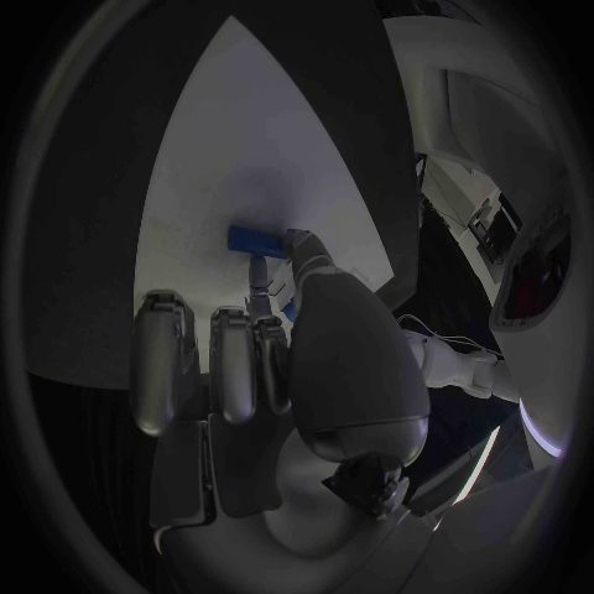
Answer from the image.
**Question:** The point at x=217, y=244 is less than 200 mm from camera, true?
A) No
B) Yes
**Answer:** B

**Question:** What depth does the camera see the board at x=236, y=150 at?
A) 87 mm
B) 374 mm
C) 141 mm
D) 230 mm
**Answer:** A

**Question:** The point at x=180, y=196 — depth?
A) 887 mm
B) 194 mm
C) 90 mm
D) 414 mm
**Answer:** C

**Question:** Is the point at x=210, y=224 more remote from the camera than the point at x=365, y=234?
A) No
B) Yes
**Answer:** A

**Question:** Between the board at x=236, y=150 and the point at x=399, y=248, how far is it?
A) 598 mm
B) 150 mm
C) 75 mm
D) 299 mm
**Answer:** D

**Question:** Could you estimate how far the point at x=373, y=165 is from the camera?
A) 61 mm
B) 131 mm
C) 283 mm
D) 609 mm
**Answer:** B

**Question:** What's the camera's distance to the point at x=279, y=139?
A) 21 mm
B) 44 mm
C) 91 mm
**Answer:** C

